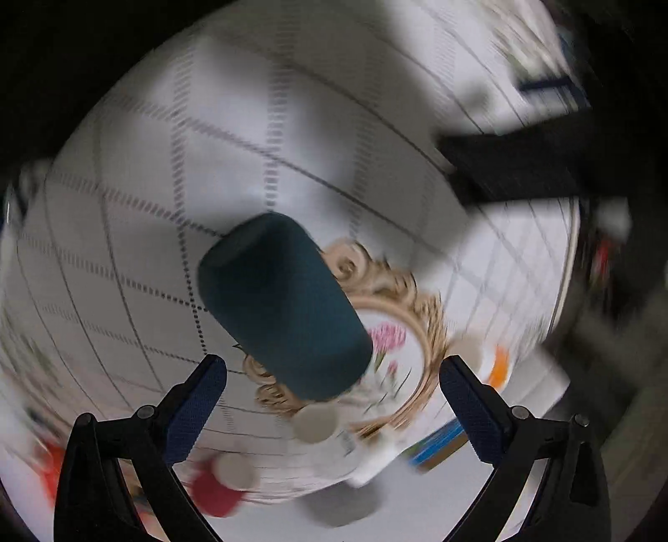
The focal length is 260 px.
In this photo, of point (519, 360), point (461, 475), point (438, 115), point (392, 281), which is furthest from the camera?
point (461, 475)

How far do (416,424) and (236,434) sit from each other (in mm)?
353

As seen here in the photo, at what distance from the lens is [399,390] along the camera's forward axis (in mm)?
359

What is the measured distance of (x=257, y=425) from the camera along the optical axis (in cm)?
30.4

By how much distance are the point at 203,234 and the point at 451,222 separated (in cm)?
22.8

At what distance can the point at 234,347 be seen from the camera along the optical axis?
23.1 cm

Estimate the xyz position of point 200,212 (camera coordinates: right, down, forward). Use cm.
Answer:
(-9.8, -5.3, 16.5)

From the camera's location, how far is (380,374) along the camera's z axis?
321mm

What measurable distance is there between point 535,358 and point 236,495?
1309 mm

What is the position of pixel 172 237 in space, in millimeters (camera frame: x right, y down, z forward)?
(-123, -36, 166)

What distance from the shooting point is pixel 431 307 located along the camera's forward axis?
0.288 meters

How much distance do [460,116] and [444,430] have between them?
1135mm

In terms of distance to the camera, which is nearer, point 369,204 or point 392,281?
point 369,204

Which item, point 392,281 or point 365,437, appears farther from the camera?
point 365,437

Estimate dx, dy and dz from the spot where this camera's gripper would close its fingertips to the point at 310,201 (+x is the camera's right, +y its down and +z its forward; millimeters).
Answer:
(-19, -99, 59)

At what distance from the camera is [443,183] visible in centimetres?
21.3

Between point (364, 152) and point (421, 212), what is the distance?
0.079 meters

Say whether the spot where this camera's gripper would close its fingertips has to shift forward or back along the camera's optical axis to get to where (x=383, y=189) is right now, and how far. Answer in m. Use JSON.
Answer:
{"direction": "forward", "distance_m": 0.071}

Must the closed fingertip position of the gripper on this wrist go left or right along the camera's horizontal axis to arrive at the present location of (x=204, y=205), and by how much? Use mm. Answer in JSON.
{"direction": "left", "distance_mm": 95}

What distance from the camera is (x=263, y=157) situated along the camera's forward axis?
0.161m

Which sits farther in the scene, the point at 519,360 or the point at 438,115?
the point at 519,360

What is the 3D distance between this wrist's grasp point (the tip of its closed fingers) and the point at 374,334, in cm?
15.6

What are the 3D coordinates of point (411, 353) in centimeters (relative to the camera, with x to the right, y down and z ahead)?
(10.2, 9.0, 32.1)

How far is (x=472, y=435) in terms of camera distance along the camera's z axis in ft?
0.236

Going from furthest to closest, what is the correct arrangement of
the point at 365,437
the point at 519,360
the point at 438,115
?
the point at 519,360
the point at 365,437
the point at 438,115

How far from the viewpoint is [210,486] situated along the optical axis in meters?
0.279

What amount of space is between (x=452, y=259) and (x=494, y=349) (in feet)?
0.489
